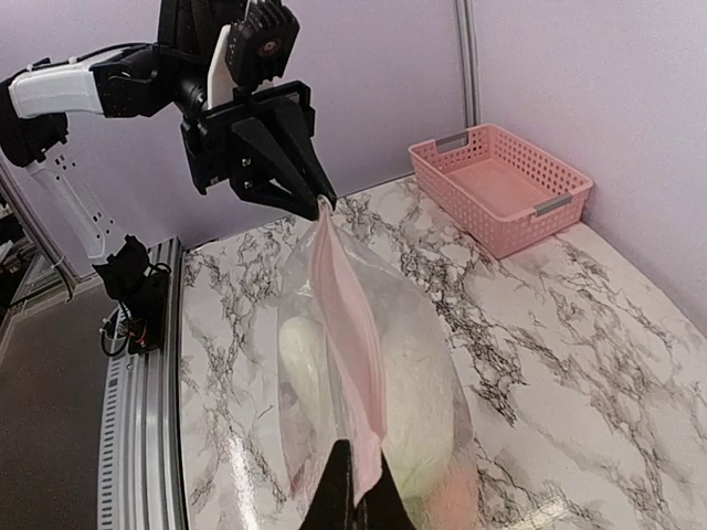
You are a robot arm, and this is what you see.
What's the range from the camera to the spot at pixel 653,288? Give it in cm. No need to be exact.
44 cm
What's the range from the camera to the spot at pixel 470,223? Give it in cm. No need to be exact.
59 cm
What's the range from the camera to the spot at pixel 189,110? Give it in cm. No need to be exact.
28 cm
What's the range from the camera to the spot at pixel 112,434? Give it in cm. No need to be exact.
44 cm
